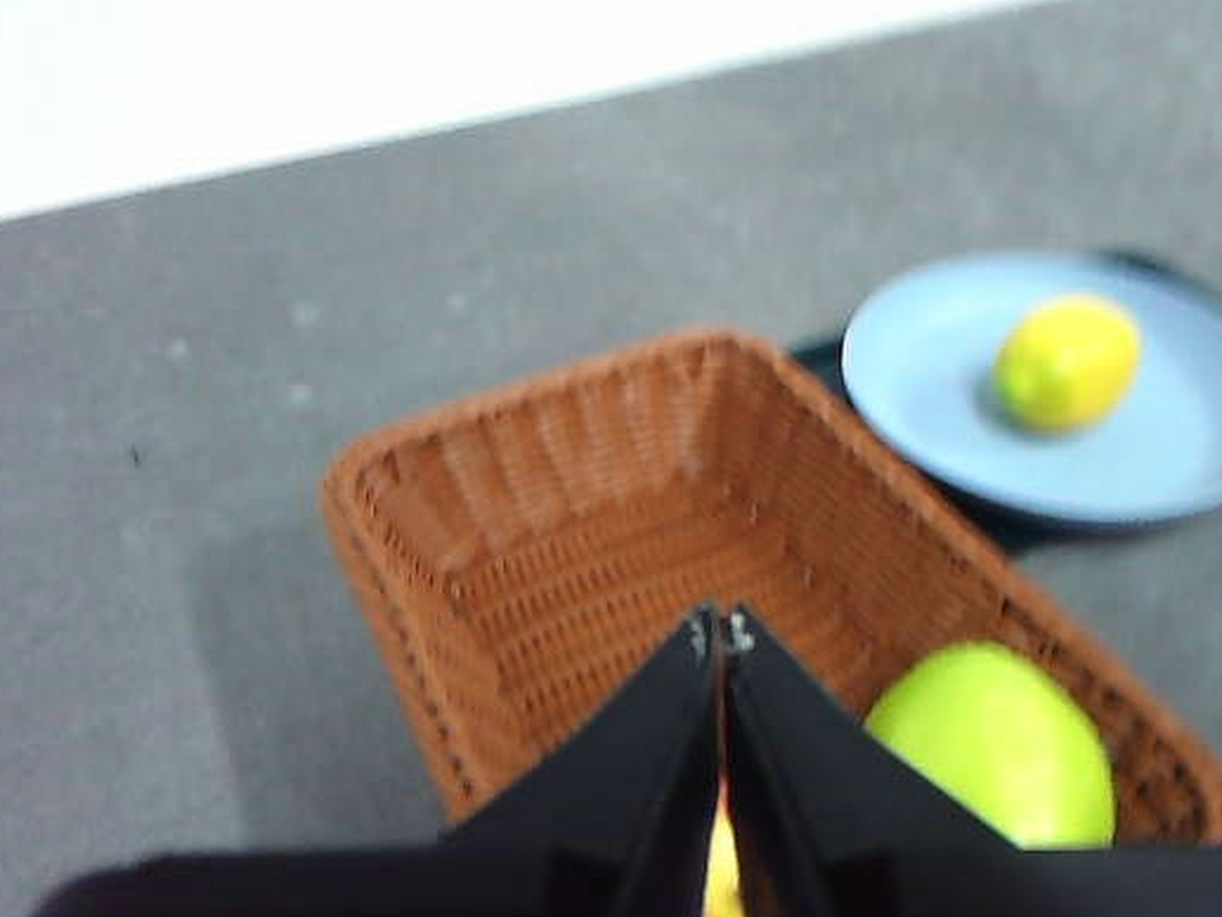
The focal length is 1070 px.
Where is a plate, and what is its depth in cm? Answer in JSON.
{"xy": [1199, 428], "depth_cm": 50.2}
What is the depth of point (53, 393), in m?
0.531
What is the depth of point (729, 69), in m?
0.851
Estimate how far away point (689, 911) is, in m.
0.103
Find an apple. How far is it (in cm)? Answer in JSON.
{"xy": [977, 717], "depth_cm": 29.6}
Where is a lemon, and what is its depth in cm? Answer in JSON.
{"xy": [1067, 365], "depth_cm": 46.6}
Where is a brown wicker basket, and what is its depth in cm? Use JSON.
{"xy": [530, 528], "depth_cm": 44.7}
